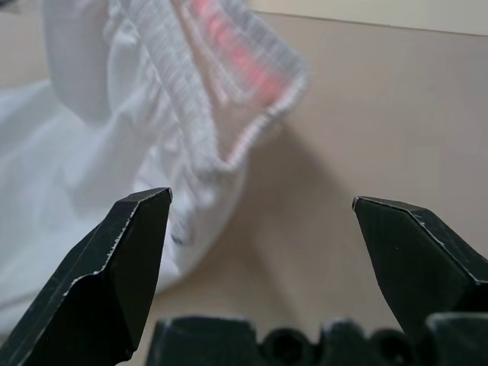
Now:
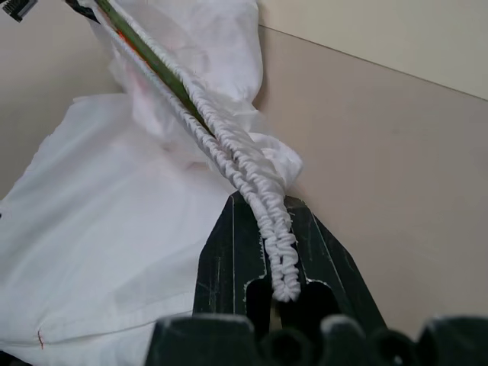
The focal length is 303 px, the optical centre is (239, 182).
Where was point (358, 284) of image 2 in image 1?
on the gripper
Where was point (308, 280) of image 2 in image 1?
on the gripper
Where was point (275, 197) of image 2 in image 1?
moved
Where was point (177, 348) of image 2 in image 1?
on the gripper
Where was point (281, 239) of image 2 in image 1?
moved
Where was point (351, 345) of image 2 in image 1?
on the gripper
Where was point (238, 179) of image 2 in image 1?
moved
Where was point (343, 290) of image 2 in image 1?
on the gripper
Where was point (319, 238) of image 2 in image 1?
on the gripper
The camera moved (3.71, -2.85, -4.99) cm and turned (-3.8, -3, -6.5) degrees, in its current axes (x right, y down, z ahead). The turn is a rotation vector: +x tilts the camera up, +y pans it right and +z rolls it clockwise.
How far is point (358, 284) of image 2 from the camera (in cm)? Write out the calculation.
Same point in image 1: it moves with the camera, so can't triangulate
Depth by eye ≈ 6.0 cm
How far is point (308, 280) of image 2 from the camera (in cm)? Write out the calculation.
Same point in image 1: it moves with the camera, so can't triangulate
Depth by eye ≈ 5.8 cm
